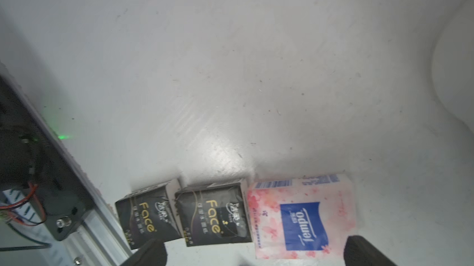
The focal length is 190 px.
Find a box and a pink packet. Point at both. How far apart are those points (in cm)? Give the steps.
Box: pixel (211, 207), depth ~ 15.0 cm
Pink packet: pixel (302, 212), depth ~ 12.9 cm
Difference in the image plane ~ 6.6 cm
Depth difference = 15.0 - 12.9 = 2.1 cm
Distance = sqrt(difference in the image plane**2 + depth difference**2) = sqrt(6.6**2 + 2.1**2) = 6.9 cm
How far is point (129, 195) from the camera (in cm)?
18.4
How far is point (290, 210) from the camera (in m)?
0.131
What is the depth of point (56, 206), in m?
0.208
